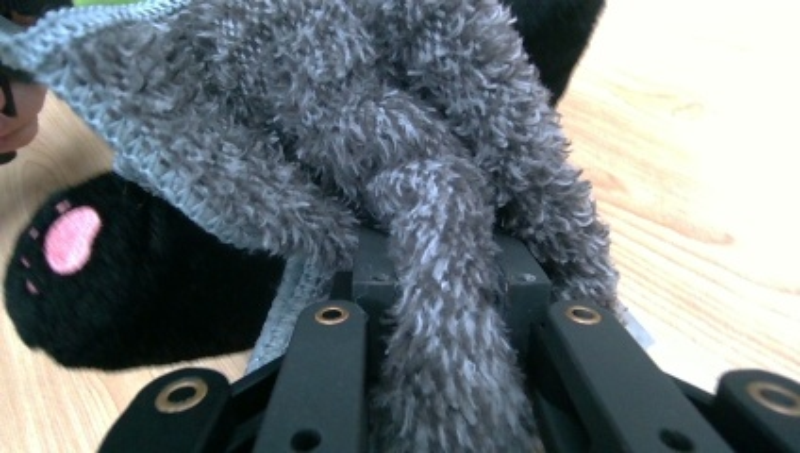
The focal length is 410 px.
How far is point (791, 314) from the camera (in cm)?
14.9
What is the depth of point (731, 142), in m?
0.189
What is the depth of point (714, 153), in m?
0.188
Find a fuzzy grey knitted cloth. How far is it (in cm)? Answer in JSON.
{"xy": [295, 114], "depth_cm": 9.7}
